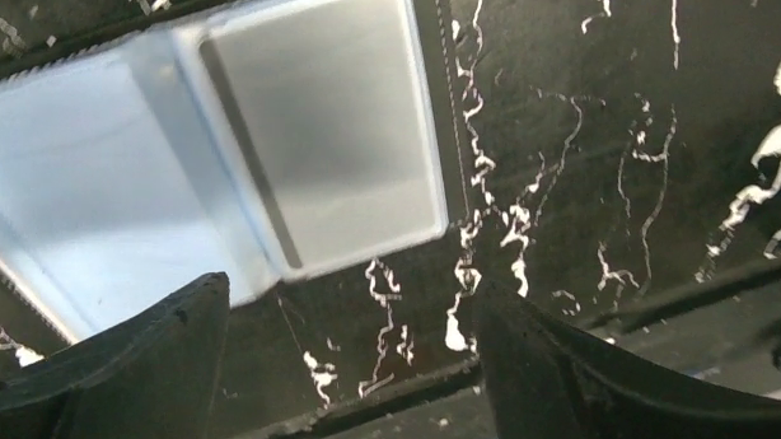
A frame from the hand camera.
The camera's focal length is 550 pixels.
Are my fingertips within 3.1 centimetres of the card holder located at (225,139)? Write 1 for yes and 0 for no. -> 0
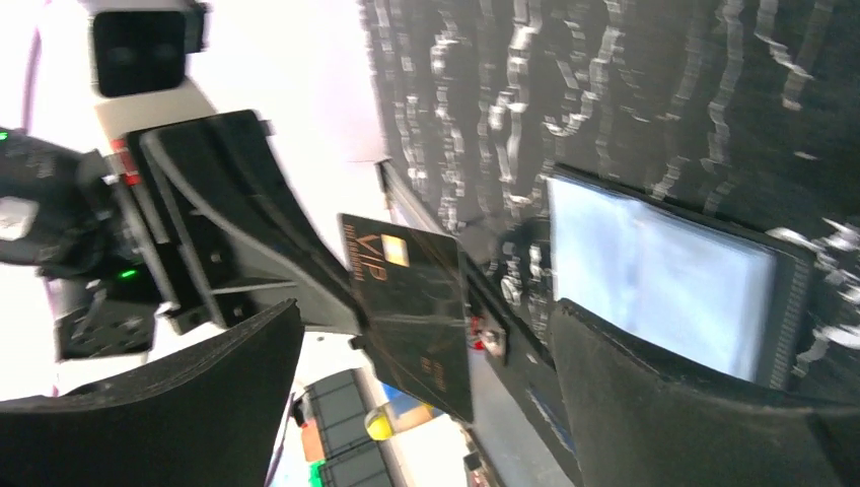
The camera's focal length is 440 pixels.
Are my fingertips within 3 centimetres of the dark credit card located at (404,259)? Write 1 for yes and 0 for no. -> 1
